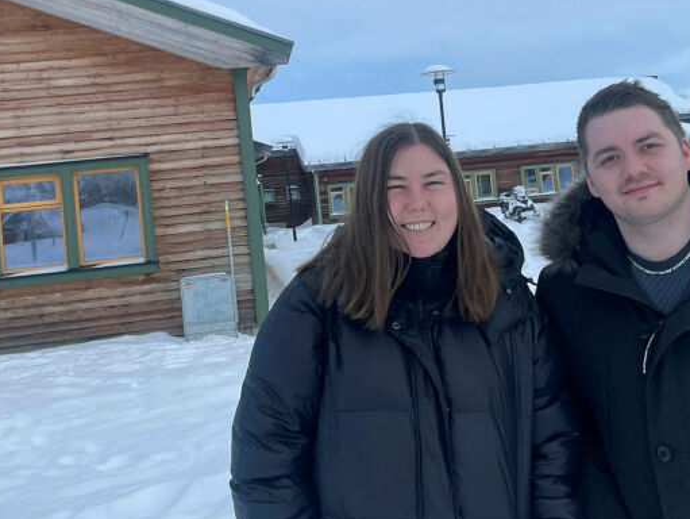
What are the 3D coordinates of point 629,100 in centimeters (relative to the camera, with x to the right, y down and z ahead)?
(74, -41, 206)

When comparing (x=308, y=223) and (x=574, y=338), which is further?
(x=308, y=223)

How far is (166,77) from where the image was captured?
8.78 m

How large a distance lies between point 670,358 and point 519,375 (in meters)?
0.35

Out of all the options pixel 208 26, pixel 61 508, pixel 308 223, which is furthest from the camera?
pixel 308 223

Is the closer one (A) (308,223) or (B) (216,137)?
(B) (216,137)

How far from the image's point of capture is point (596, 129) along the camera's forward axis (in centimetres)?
208

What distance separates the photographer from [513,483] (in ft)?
6.44

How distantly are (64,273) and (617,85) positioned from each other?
7.72 metres

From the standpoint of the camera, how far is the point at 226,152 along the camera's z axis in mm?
8971

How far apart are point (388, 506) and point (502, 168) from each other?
2816cm

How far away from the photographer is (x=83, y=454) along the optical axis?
201 inches

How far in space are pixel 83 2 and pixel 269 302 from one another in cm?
439

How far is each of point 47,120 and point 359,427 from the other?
775 centimetres

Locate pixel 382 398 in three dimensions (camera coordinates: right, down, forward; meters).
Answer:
(0.09, 0.32, 1.90)

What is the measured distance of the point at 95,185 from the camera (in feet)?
28.9

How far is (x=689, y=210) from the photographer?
208cm

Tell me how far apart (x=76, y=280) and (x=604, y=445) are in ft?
25.2

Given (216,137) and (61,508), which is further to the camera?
(216,137)

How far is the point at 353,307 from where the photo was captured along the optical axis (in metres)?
1.92

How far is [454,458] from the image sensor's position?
191cm

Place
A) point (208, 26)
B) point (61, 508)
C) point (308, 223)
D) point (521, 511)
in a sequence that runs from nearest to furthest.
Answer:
1. point (521, 511)
2. point (61, 508)
3. point (208, 26)
4. point (308, 223)

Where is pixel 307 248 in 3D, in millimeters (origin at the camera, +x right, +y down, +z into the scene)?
(-972, -310, 20108)
